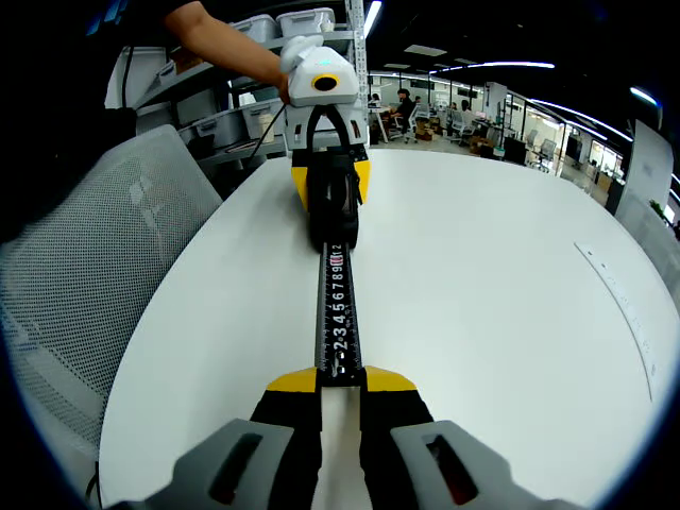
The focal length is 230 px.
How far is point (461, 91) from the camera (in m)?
3.93
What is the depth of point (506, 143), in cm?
328.9
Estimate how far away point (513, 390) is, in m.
0.10
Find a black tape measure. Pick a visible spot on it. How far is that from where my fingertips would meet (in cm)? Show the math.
Where the fingertips would meet: at (350, 364), depth ≈ 12.5 cm
Black tape measure: at (341, 369), depth ≈ 11.9 cm
Ahead = object depth − fingertip depth = 11.9 − 12.5 = -0.6 cm
Right of the fingertips ≈ -0.6 cm
Down from the fingertips ≈ 0.0 cm
Total distance = √(ahead² + right² + down²) = √((-0.6)² + (-0.6)² + 0.0²) = 0.8 cm
